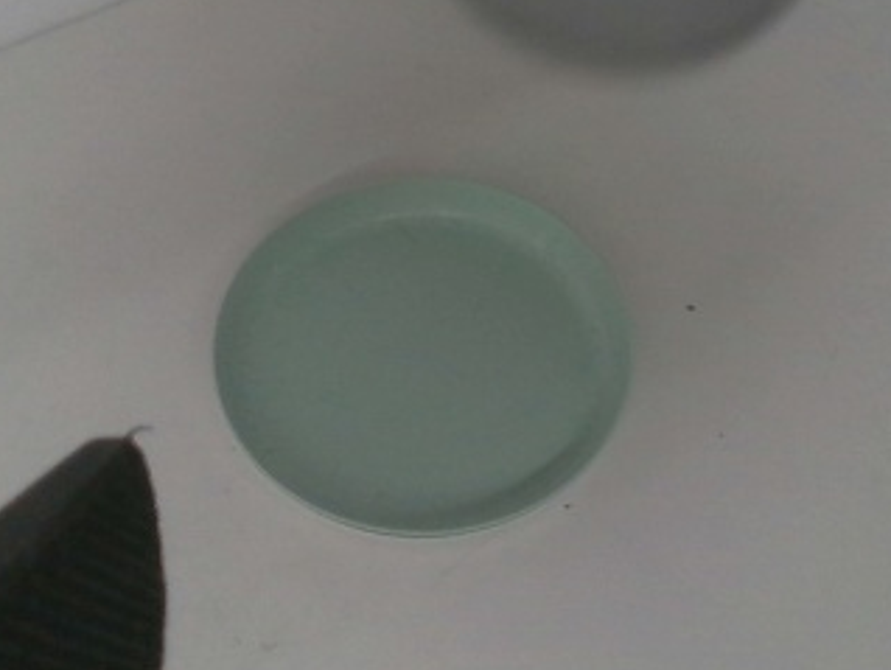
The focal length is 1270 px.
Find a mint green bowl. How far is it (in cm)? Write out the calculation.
Location: (424, 349)
Edge pixels: (217, 357), (629, 357)
Size in pixels = 629 - 217 = 412 px
Real size ≈ 18.5 cm
Distance = focal length * real size / size in pixels = 1270 * 18.5 / 412 = 57.0 cm
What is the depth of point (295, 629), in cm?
50.0
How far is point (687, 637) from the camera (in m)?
0.51
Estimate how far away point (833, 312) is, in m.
0.61
